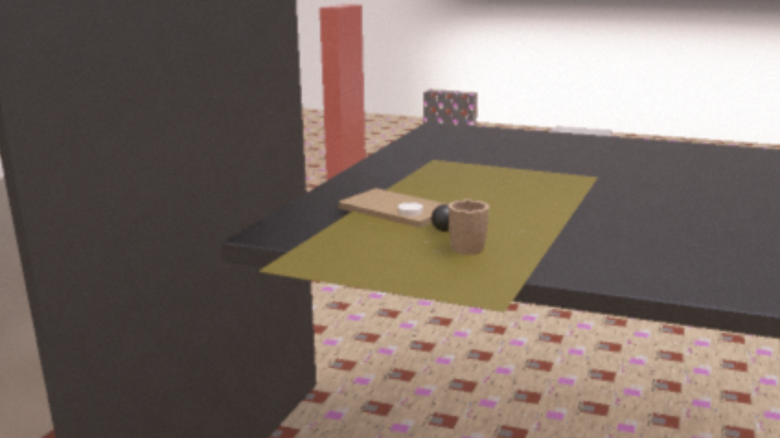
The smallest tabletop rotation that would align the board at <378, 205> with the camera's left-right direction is 38°.
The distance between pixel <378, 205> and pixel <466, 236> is 22.7 cm.
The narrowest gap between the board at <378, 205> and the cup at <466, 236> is 8.5 cm.
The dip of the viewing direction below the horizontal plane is 19°.
